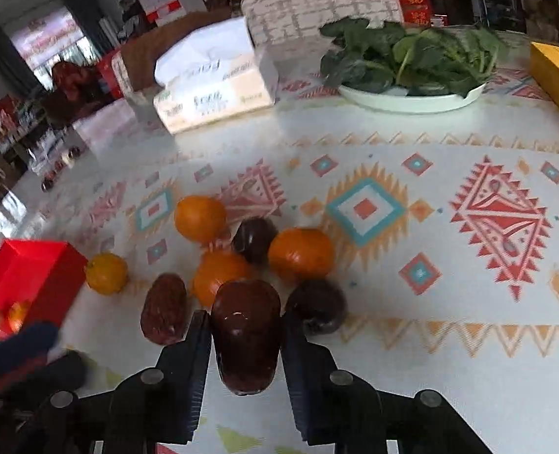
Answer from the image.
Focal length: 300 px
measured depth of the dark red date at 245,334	10 centimetres
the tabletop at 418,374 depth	11 centimetres
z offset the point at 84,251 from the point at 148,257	4 centimetres
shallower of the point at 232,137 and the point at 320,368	the point at 320,368
